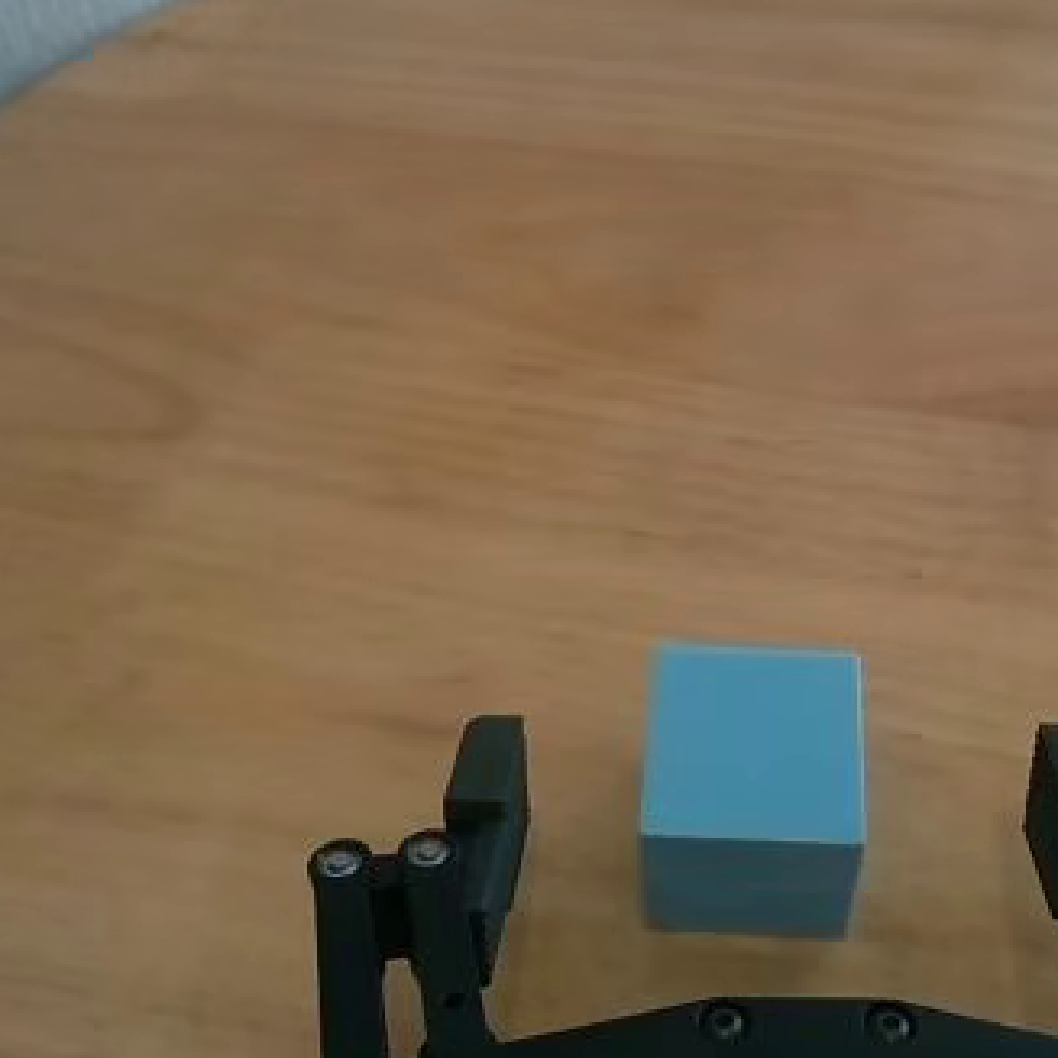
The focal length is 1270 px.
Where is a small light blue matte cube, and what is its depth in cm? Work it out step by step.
Location: (755, 755)
Edge pixels: (748, 929), (761, 648)
Apparent span = √((761 − 748)² + (929 − 648)²) = 281 px
Physical span ≈ 4.0 cm
Distance from the camera = focal length × physical span / apparent span = 1270 × 4.0 / 281 = 18.1 cm
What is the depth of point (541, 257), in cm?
29.6
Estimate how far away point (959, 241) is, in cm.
29.9
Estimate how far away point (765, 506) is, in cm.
24.3
